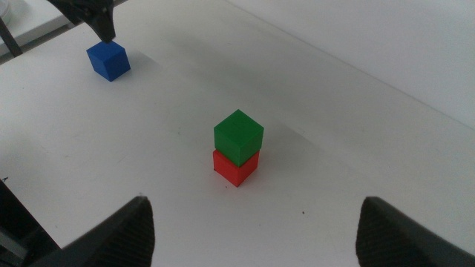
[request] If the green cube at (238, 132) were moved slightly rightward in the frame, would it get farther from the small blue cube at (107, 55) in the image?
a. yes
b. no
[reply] a. yes
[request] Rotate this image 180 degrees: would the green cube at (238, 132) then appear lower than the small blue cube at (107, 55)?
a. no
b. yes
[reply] a. no
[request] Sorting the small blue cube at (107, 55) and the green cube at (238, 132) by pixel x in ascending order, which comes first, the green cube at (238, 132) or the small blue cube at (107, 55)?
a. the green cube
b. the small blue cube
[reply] b. the small blue cube
